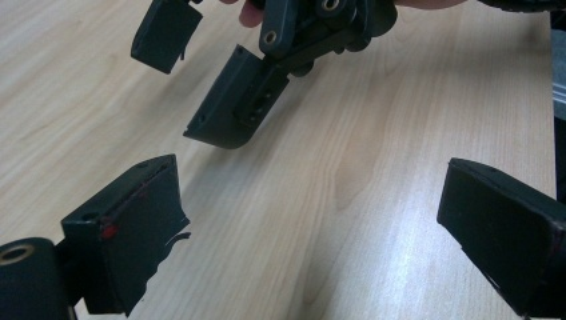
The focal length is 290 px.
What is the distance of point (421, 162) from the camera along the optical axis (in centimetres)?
19.8

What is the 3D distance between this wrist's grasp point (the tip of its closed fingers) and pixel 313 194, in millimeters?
74

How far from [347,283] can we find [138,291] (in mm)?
119

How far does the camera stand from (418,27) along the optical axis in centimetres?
27.1

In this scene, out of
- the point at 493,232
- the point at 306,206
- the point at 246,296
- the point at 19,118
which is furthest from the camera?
the point at 19,118

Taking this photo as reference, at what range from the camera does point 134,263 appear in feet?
0.221

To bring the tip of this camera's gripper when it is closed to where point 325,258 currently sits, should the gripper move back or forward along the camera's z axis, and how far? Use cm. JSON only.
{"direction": "forward", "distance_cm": 5.2}

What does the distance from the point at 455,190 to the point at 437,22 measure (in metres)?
0.256

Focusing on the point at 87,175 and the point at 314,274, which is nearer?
the point at 314,274

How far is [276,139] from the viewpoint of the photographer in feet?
0.674

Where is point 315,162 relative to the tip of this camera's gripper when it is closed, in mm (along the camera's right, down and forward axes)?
(12, -5, 84)

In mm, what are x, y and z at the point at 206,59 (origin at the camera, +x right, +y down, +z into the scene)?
(-64, -86, 246)

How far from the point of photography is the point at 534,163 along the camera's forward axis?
0.198 meters

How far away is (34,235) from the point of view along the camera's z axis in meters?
0.171

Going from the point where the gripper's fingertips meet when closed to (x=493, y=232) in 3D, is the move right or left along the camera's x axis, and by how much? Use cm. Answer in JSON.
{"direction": "right", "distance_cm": 4.3}

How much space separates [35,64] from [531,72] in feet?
1.380

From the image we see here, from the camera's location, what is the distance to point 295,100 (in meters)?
0.224

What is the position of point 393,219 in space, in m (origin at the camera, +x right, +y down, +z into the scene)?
(0.068, 0.037, 0.176)

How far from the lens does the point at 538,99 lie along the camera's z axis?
22.7cm

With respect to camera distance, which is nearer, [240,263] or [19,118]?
[240,263]

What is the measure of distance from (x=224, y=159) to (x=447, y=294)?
0.154 m

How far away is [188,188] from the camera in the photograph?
18.6 cm

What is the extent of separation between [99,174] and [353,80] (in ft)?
0.653

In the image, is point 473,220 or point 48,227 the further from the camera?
point 48,227

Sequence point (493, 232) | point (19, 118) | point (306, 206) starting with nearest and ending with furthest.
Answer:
point (493, 232)
point (306, 206)
point (19, 118)

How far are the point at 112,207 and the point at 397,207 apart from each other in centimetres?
16.2

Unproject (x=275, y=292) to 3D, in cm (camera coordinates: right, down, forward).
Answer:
(-0.3, 7.2, 15.5)
